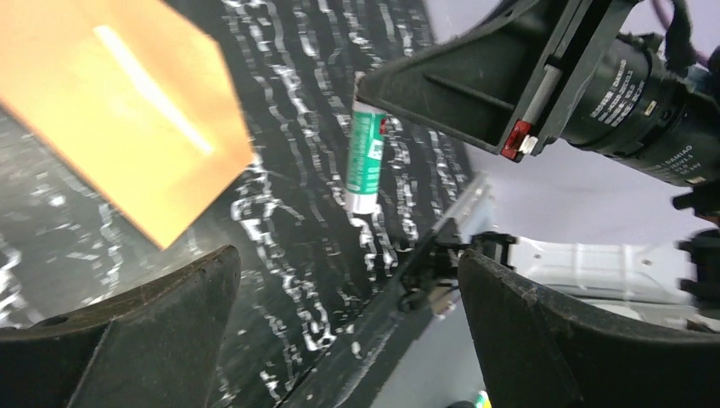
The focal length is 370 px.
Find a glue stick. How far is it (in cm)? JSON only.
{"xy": [368, 116], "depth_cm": 20.4}
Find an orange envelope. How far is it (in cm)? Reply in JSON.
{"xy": [115, 85], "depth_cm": 29.6}
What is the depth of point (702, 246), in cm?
40.6
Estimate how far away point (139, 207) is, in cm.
30.5
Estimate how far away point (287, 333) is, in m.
0.414
